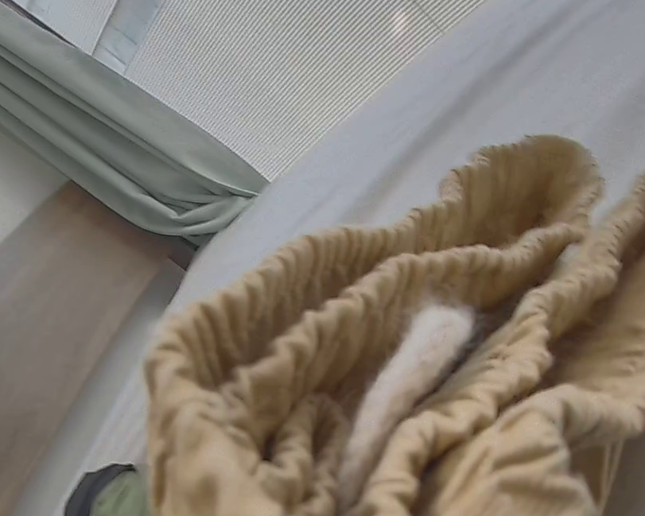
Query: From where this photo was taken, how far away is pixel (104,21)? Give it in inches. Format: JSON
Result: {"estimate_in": 39.6}
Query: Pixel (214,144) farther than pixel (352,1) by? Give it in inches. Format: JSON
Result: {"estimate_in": 8.3}
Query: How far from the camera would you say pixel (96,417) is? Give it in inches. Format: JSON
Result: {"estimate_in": 33.5}
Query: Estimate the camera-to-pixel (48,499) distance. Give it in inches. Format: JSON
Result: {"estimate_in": 26.6}
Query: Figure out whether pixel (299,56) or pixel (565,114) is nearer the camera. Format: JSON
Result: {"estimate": "pixel (565,114)"}
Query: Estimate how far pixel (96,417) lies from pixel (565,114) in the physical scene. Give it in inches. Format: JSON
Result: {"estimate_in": 40.7}
